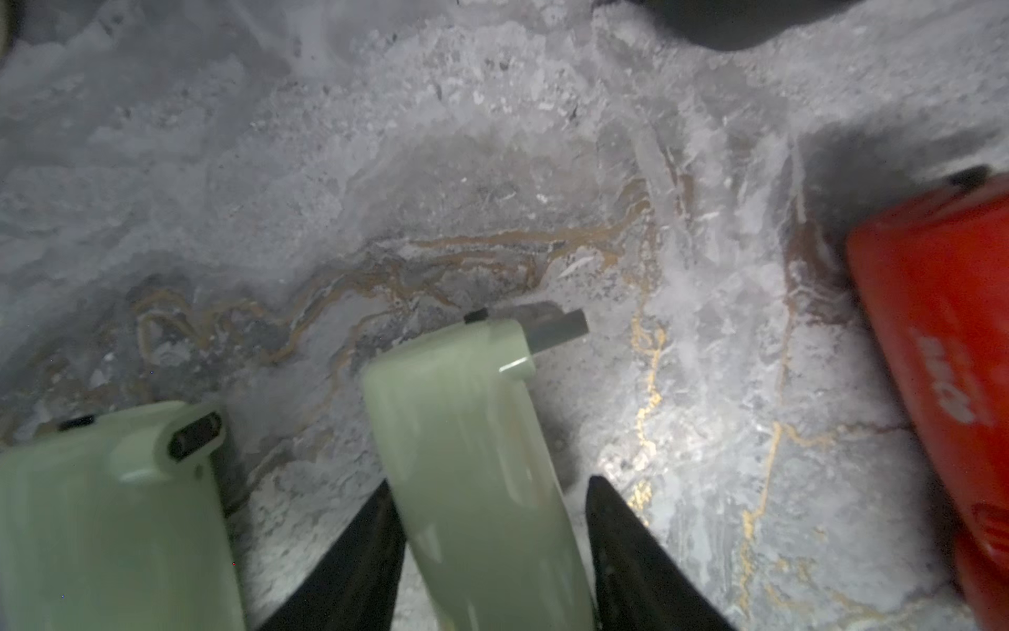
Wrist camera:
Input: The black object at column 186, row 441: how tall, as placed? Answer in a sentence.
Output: The black object at column 186, row 441 rises 2.0 cm from the table.
